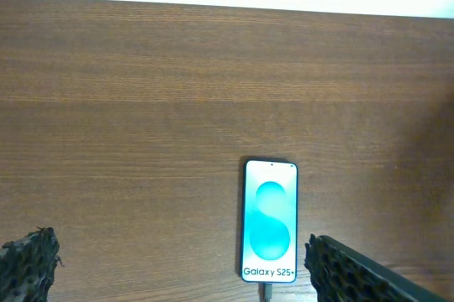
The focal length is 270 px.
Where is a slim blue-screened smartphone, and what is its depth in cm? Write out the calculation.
Location: (271, 175)
Endpoints: (268, 282), (270, 160)
Size in the image = √((270 − 268)² + (282 − 160)²) = 122 px
Physical size ≈ 15.9 cm
Depth = focal length × physical size ÷ size in the image = 270 × 15.9 ÷ 122 = 35.2 cm
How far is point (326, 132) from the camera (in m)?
0.40
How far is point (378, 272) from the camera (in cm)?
6.7
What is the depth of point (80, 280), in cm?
32.8
